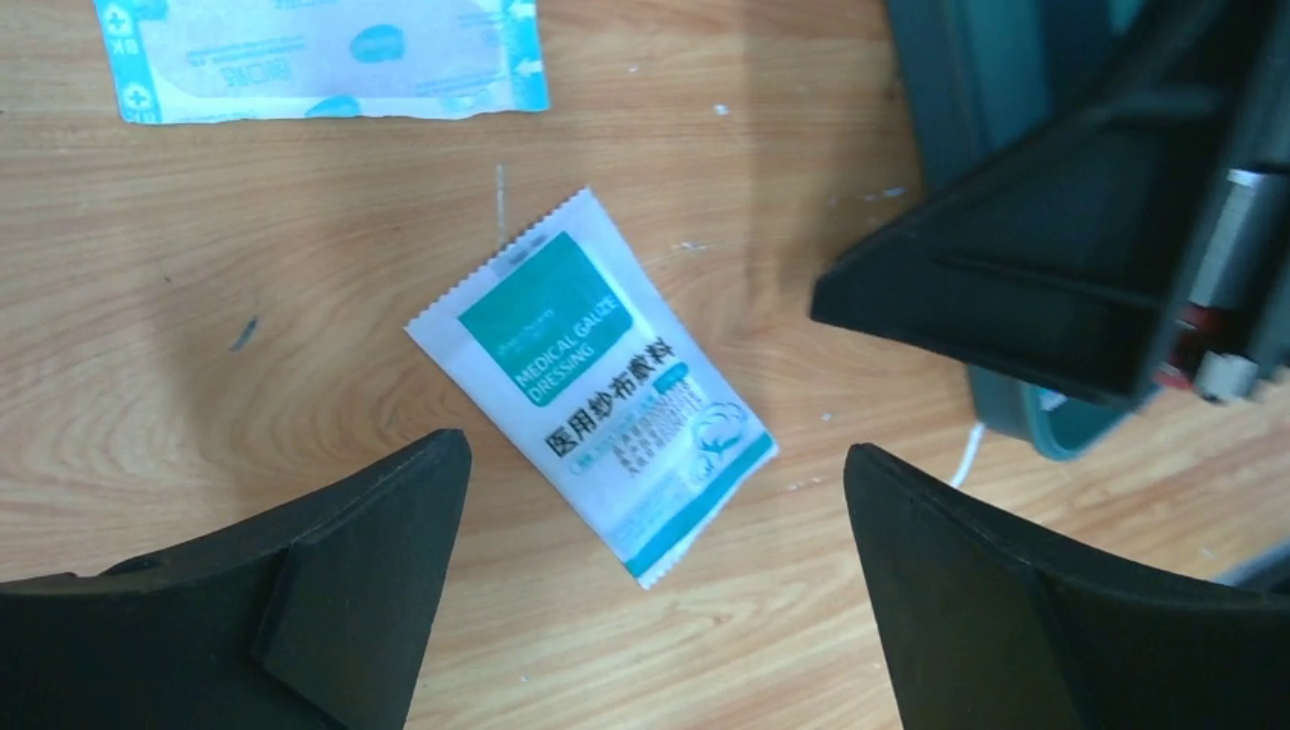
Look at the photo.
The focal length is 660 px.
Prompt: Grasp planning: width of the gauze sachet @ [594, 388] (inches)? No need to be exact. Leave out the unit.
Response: 2

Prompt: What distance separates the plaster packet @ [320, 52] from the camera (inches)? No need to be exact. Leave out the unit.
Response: 6

